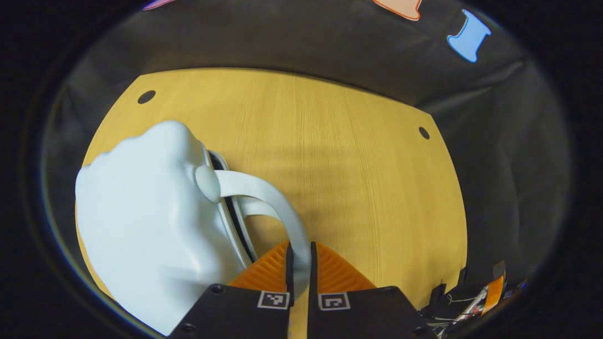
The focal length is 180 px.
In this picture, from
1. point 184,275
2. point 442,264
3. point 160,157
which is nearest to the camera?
point 184,275

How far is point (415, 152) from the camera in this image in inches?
16.14

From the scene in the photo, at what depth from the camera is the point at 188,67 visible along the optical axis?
34.9cm

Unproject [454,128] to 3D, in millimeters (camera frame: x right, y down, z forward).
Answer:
(614, -195, 503)

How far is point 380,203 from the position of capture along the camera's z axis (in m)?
0.315

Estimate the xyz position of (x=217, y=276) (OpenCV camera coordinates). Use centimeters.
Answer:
(-7.0, 9.8, 10.9)

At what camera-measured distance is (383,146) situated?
378mm

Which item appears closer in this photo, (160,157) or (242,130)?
(160,157)

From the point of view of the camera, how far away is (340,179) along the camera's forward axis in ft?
1.042

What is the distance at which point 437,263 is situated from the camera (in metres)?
0.276

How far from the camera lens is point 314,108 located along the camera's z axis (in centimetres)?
38.2

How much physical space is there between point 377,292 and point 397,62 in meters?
0.528

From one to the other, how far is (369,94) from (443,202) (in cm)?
41.3

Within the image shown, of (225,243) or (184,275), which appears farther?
(225,243)

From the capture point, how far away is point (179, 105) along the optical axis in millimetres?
306

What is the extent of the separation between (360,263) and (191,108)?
0.480 metres

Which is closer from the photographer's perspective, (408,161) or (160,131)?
(160,131)

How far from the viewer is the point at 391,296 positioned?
5.8 cm

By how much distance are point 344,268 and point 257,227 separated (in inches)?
6.70

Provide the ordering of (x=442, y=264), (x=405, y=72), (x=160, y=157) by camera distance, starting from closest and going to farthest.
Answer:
1. (x=160, y=157)
2. (x=442, y=264)
3. (x=405, y=72)

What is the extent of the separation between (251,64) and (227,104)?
164 mm

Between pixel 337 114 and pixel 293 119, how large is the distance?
0.111m

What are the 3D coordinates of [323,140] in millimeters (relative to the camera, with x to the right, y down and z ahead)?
(43, -65, 346)
